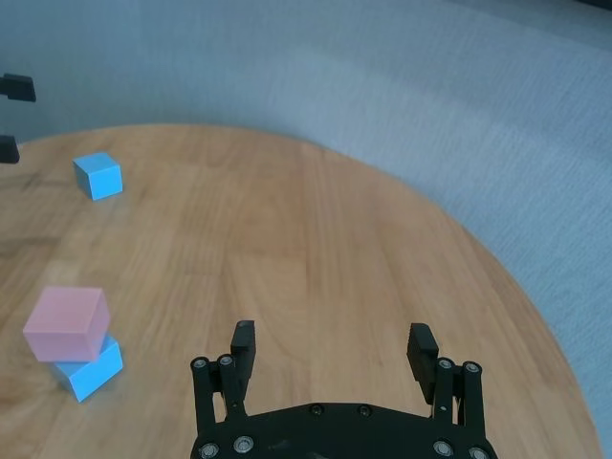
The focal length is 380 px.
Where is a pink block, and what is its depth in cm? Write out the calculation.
Pixel: (64, 330)
Endpoints: (66, 287), (66, 360)
Span in pixels = 360 - 287 = 73 px
Physical span ≈ 4.0 cm
Distance = focal length * physical span / span in pixels = 380 * 4.0 / 73 = 20.8 cm
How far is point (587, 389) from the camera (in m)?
0.553
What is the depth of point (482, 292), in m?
0.372
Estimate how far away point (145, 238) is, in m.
0.336
